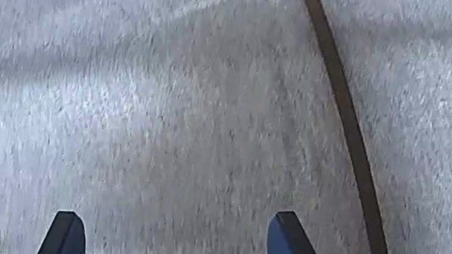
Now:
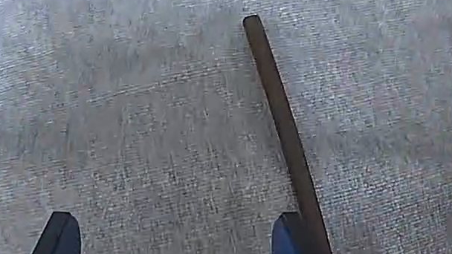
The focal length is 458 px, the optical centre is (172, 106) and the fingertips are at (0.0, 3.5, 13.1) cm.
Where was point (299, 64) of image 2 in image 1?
out of view
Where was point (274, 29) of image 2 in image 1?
out of view
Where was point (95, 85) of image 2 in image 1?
[174, 6]
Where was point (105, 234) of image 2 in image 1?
[178, 112]
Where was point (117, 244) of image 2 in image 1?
[188, 120]
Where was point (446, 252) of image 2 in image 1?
out of view
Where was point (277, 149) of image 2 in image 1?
[313, 38]
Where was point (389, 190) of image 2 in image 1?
[413, 66]
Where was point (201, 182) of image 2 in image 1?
[251, 66]
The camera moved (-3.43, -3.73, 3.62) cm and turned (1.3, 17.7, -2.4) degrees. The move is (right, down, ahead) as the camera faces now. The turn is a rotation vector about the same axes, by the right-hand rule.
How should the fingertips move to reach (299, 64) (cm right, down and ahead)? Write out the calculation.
Match in image 1: out of view, so can't triangulate
Depth ≈ 16.8 cm
Right of the camera ≈ 4.8 cm
Down from the camera ≈ -1.6 cm
From the fingertips = (right, down, depth) − fingertips = (4.8, -1.6, 16.8) − (0.0, 3.5, 13.1) = (4.8, -5.1, 3.7) cm
Between the fingers? no
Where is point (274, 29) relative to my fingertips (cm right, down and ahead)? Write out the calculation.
Match in image 1: out of view, so can't triangulate
Depth ≈ 17.5 cm
Right of the camera ≈ 4.0 cm
Down from the camera ≈ -3.1 cm
From the fingertips = (right, down, depth) − fingertips = (4.0, -3.1, 17.5) − (0.0, 3.5, 13.1) = (4.0, -6.6, 4.4) cm
Between the fingers? no
